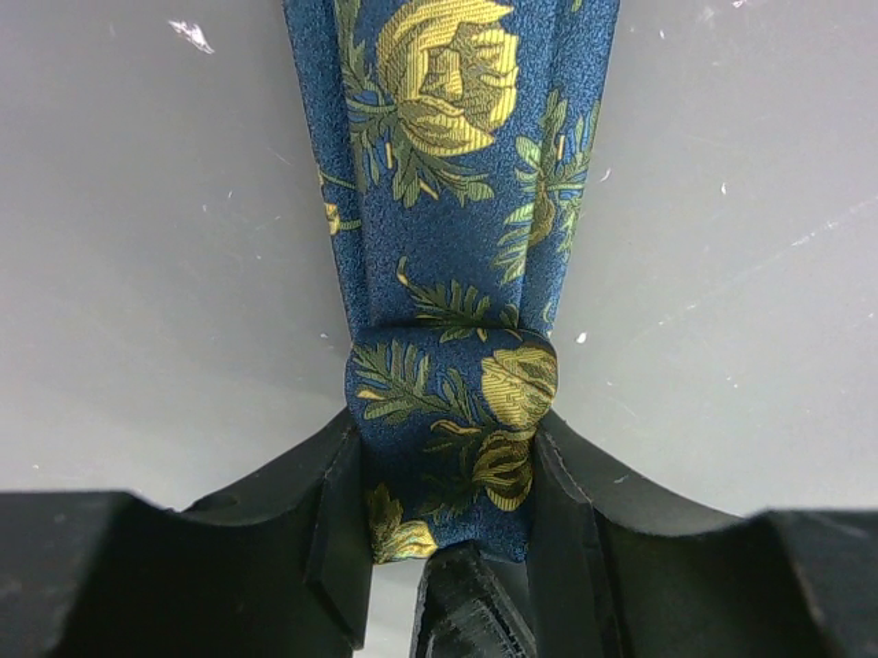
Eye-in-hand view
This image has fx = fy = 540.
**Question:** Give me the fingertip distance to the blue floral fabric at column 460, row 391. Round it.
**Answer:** About 0.04 meters from the blue floral fabric at column 460, row 391.

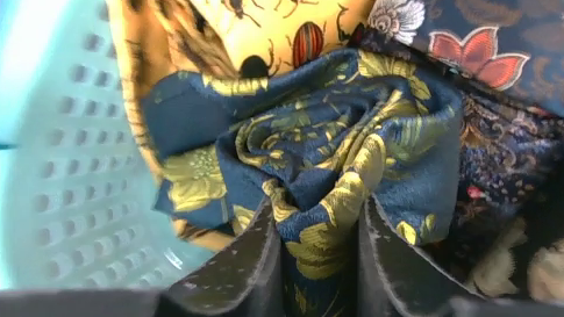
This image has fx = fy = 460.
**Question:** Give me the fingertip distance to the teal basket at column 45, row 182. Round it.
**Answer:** About 0.09 meters from the teal basket at column 45, row 182.

